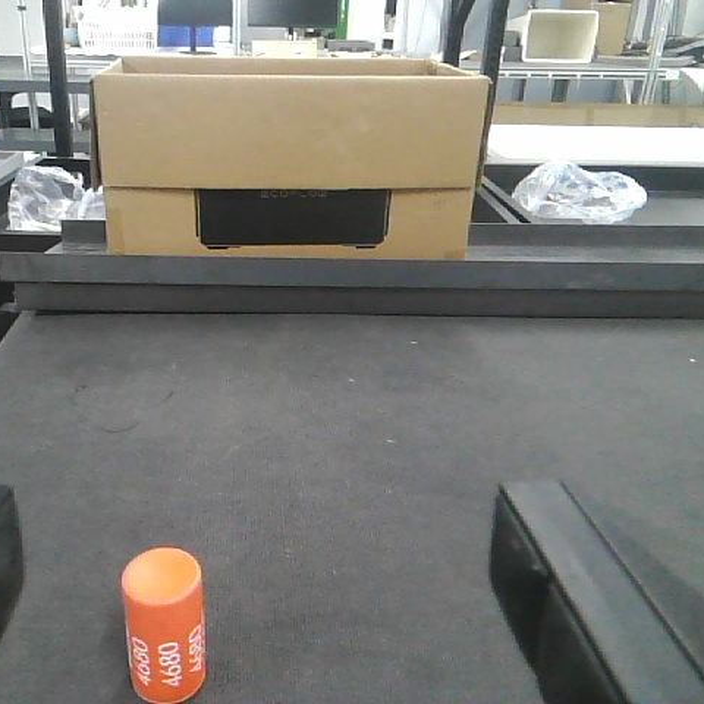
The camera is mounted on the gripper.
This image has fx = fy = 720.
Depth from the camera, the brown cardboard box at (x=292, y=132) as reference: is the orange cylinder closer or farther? closer
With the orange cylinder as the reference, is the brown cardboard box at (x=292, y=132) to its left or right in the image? right
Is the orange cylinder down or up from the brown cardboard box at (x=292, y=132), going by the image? down
